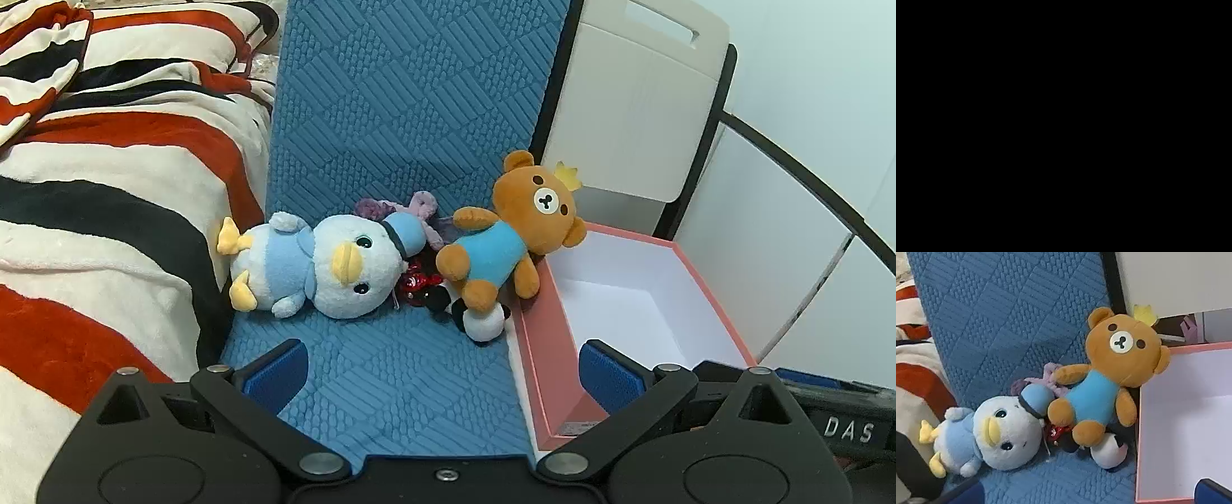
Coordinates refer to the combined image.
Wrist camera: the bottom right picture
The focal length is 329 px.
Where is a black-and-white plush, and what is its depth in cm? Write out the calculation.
Pixel: (1109, 454)
Endpoints: (1097, 464), (1121, 439)
Apparent size = √((1121 − 1097)² + (464 − 439)²) = 35 px
Real size ≈ 5.0 cm
Depth = focal length × real size ÷ apparent size = 329 × 5.0 ÷ 35 = 47.0 cm
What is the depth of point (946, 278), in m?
0.501
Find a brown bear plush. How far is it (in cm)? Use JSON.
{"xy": [1107, 378], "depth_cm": 44.8}
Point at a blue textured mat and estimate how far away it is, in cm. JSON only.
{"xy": [1004, 270], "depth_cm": 48.3}
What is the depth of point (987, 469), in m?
0.562
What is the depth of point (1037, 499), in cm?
48.7
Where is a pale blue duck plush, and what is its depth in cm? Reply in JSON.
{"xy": [991, 439], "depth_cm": 49.1}
